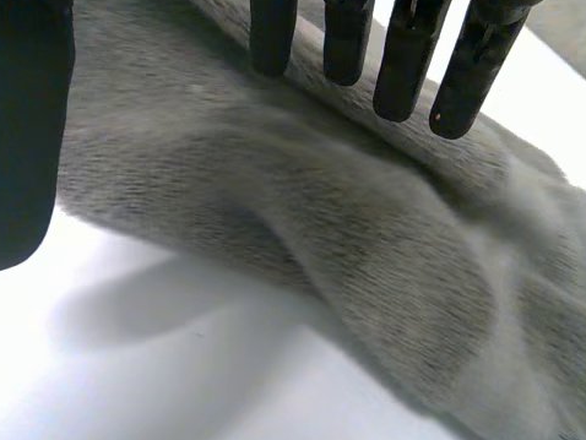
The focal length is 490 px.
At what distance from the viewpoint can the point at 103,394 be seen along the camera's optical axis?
234mm

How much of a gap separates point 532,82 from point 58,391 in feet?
1.721

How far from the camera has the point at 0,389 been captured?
8.77 inches

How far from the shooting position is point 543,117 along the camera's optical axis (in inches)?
18.84

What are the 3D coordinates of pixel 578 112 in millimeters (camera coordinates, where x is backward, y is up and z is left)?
(-533, 115, -302)

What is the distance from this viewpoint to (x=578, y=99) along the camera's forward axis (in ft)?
1.823

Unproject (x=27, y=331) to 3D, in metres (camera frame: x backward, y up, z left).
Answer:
(-0.238, -0.057, 0.136)

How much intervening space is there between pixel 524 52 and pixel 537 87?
0.081m

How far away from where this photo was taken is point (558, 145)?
0.452 metres

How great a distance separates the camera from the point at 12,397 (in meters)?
0.222

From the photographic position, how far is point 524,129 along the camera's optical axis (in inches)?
17.34

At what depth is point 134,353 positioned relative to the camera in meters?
0.247

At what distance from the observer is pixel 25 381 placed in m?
0.227

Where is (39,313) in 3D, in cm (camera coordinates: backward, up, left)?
(-24.3, -4.9, 13.2)
